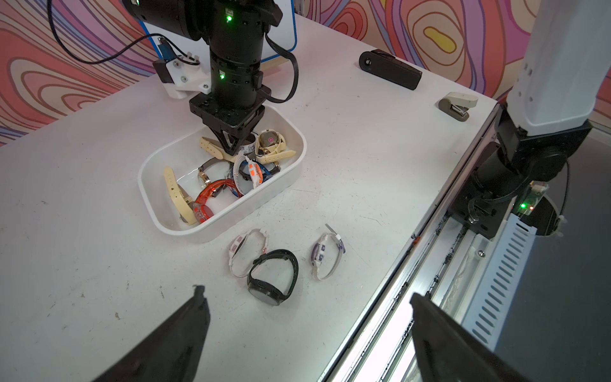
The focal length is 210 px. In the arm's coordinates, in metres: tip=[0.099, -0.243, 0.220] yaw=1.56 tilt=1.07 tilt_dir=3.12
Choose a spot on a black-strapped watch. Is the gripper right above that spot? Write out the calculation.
Black-strapped watch: at (262, 289)
Going straight down, the gripper lands at: (304, 332)
Offset right in the image ≈ -0.051 m
Offset up in the image ≈ 0.038 m
Image right, in the arm's axes = (cos(yaw), sin(yaw)) = (cos(1.56), sin(1.56)) = (0.011, 1.000)
Image up, in the arm's axes = (-sin(yaw), cos(yaw)) = (-1.000, 0.011)
Move = offset right · image right + offset up · image up = -0.051 · (0.011, 1.000) + 0.038 · (-1.000, 0.011) = (-0.039, -0.051) m
New position = tip + move = (0.099, -0.243) + (-0.039, -0.051) = (0.060, -0.294) m
Length of the move = √((-0.039)² + (-0.051)²) = 0.064 m
Lined up (within 0.02 m)? 0.064 ≥ 0.02, so no
